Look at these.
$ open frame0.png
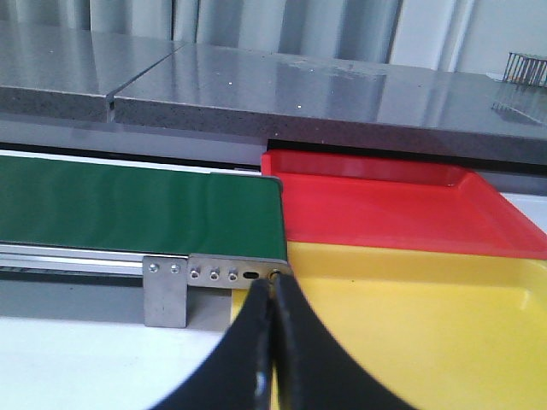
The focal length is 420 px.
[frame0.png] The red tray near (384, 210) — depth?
The depth of the red tray near (384, 210) is 56.6cm.
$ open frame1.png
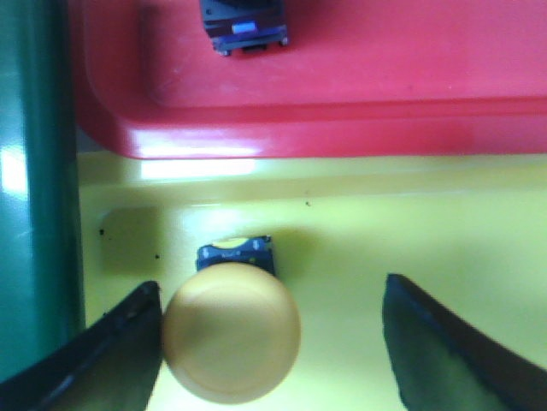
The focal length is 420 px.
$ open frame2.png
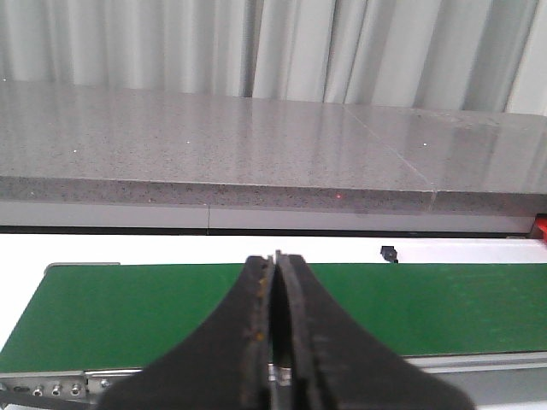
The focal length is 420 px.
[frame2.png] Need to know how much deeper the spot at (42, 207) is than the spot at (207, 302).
The depth of the spot at (42, 207) minus the depth of the spot at (207, 302) comes out to 20.1cm.
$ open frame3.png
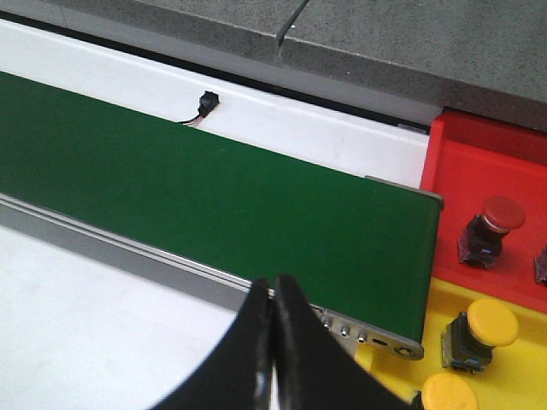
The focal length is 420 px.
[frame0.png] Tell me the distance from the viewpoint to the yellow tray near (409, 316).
From the lens, the yellow tray near (409, 316) is about 38.4cm away.
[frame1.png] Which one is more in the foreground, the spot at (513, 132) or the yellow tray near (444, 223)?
Of the yellow tray near (444, 223) and the spot at (513, 132), the one nearer the lens is the spot at (513, 132).
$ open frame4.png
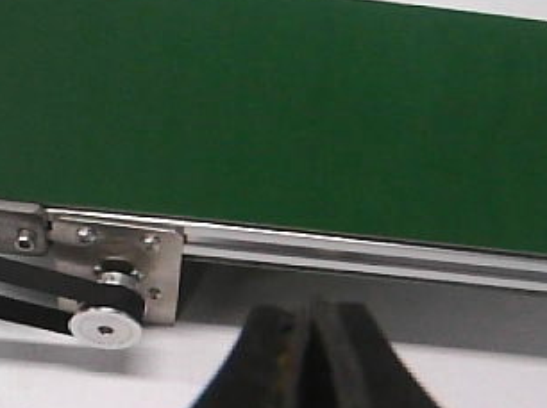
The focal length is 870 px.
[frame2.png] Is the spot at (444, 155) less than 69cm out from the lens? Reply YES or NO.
NO
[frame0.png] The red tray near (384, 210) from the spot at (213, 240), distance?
The red tray near (384, 210) and the spot at (213, 240) sit about 30.1cm from each other.
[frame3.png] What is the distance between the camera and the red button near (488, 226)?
The camera is separated from the red button near (488, 226) by 39.3cm.
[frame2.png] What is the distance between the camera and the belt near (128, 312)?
The range from the camera to the belt near (128, 312) is 41.9cm.
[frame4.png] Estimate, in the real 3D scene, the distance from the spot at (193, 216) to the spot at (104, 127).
Going straight from the spot at (193, 216) to the spot at (104, 127) covers 5.8cm.
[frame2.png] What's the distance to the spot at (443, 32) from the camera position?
The spot at (443, 32) sits 124.7cm from the camera.
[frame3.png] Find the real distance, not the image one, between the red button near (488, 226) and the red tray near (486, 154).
Between the red button near (488, 226) and the red tray near (486, 154), the distance is 18.6cm.
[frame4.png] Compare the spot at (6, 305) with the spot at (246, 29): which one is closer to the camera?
Of the spot at (6, 305) and the spot at (246, 29), the shallower in depth is the spot at (6, 305).
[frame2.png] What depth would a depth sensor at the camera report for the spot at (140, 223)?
The estimated depth of the spot at (140, 223) from the camera is 67.6cm.
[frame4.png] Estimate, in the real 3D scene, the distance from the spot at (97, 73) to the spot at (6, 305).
Measured in 3D, the distance from the spot at (97, 73) to the spot at (6, 305) is 10.4cm.
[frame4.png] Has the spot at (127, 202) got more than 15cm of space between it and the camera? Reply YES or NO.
YES
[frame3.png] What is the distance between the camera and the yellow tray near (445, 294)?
Along the camera's viewing axis, the yellow tray near (445, 294) is 39.2cm out.
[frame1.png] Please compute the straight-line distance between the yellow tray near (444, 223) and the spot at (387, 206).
The Euclidean distance from the yellow tray near (444, 223) to the spot at (387, 206) measures 2.5cm.
